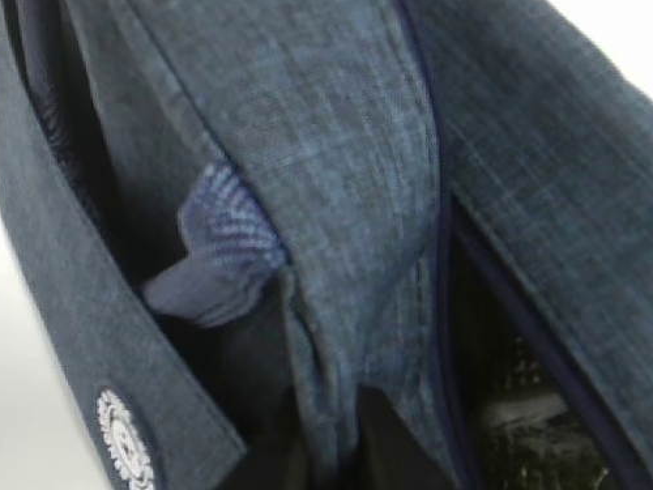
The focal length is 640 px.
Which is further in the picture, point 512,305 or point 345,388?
point 512,305

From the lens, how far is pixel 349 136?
0.323ft

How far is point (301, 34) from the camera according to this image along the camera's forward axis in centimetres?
10.1

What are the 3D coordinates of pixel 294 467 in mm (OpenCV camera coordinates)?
(-4, 30, 86)

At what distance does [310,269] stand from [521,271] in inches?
1.74

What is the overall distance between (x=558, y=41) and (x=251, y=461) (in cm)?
9.3

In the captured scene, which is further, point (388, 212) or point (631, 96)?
point (631, 96)

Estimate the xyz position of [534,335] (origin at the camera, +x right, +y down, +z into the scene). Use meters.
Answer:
(0.037, 0.016, 0.115)

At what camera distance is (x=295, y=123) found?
3.78 inches

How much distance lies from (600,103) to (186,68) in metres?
0.075

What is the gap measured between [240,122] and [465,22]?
58 mm

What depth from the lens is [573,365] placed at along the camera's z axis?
0.364 feet

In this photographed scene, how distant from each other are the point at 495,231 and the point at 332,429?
0.159ft

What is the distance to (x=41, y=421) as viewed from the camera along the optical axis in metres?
0.250

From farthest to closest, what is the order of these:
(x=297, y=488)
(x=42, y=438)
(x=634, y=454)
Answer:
(x=42, y=438) > (x=634, y=454) > (x=297, y=488)

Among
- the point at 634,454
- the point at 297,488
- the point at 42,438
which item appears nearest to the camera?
the point at 297,488

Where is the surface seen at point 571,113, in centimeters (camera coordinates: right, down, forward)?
(4.5, -2.4, 12.0)

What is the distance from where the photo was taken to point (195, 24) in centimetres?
10.0

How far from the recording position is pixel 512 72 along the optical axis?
0.124 meters

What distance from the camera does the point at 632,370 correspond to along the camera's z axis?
0.354 ft

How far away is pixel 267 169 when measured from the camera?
93 mm

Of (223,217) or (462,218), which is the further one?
(462,218)
